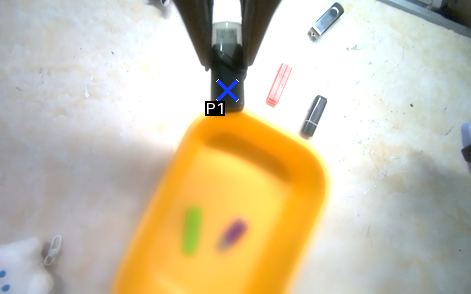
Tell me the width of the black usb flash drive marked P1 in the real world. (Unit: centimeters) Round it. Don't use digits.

two centimetres

